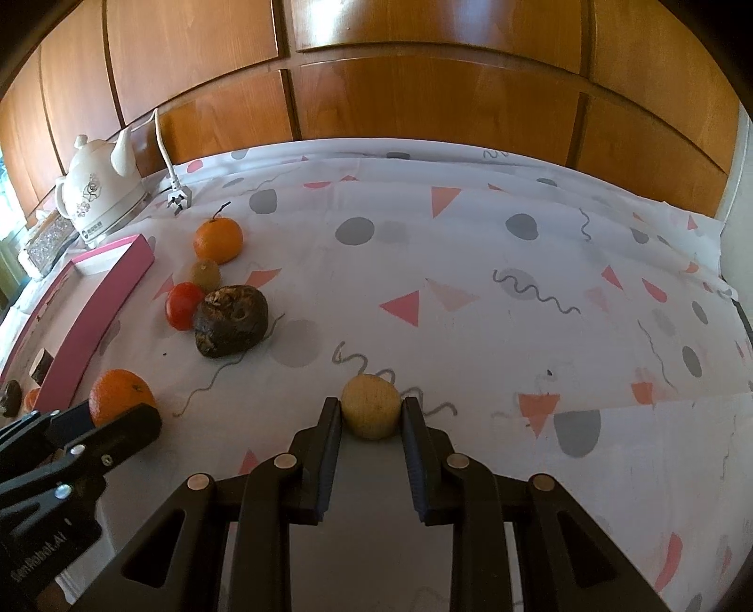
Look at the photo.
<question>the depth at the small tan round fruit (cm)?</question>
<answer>11 cm</answer>
